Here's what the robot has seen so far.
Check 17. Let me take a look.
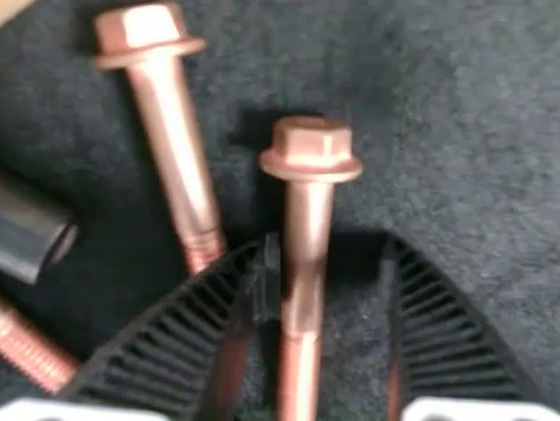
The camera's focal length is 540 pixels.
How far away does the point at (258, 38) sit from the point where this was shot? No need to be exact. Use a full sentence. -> The camera sees the point at (258, 38) at a depth of 11 centimetres.
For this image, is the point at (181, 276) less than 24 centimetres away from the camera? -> yep
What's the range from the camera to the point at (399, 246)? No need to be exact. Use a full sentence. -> Relative to the camera, the point at (399, 246) sits at a depth of 12 centimetres.
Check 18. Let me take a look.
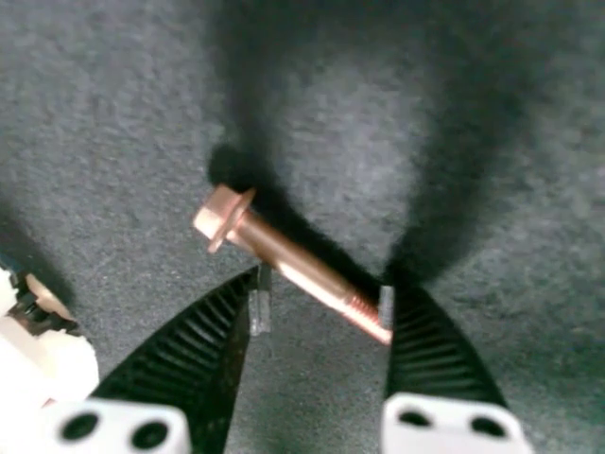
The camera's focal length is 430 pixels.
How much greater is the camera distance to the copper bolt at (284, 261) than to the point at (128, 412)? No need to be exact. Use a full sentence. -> The offset in depth of the copper bolt at (284, 261) relative to the point at (128, 412) is 3 centimetres.
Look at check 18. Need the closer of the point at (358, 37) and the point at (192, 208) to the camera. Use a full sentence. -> When the point at (358, 37) and the point at (192, 208) are compared by distance to the camera, the closer is the point at (358, 37).
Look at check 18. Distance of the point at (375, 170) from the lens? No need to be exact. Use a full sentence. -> The z-distance from the camera to the point at (375, 170) is 8 centimetres.
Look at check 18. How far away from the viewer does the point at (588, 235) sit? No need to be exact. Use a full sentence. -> The camera is separated from the point at (588, 235) by 7 centimetres.
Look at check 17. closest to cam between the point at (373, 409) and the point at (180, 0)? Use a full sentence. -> Checking the point at (373, 409) against the point at (180, 0), the one with less depth is the point at (180, 0).
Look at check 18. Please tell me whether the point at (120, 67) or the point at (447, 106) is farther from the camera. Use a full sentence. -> Of the pair the point at (120, 67) and the point at (447, 106), the one farther out is the point at (120, 67).
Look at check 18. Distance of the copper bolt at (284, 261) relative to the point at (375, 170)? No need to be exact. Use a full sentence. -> The estimated distance from the copper bolt at (284, 261) to the point at (375, 170) is 3 centimetres.
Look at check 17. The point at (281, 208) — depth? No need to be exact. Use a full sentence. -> The distance between the lens and the point at (281, 208) is 12 centimetres.
